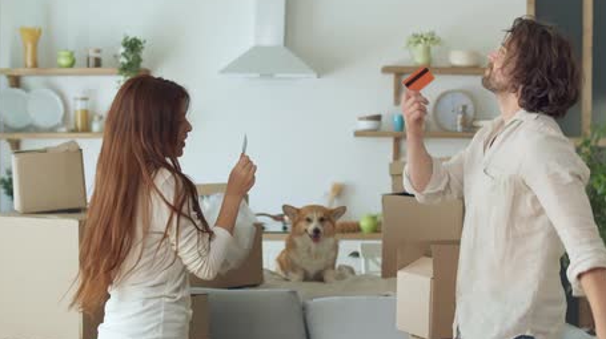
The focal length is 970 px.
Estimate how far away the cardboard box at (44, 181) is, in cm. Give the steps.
Opposite edges: (12, 177), (85, 177)
Real span ~ 20.3 cm
Span in pixels = 85 - 12 = 73 px
Distance = focal length * real span / span in pixels = 970 * 20.3 / 73 = 269.7 cm
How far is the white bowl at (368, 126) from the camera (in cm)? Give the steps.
Opposite edges: (356, 125), (380, 125)
Real span ~ 15.7 cm
Span in pixels = 380 - 356 = 24 px
Distance = focal length * real span / span in pixels = 970 * 15.7 / 24 = 634.5 cm
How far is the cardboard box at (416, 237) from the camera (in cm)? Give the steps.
Opposite edges: (392, 193), (392, 277)
Real span ~ 28.5 cm
Span in pixels = 277 - 193 = 84 px
Distance = focal length * real span / span in pixels = 970 * 28.5 / 84 = 329.1 cm
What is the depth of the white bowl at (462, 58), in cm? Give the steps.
Opposite edges: (448, 58), (479, 58)
Real span ~ 20.1 cm
Span in pixels = 479 - 448 = 31 px
Distance = focal length * real span / span in pixels = 970 * 20.1 / 31 = 628.9 cm
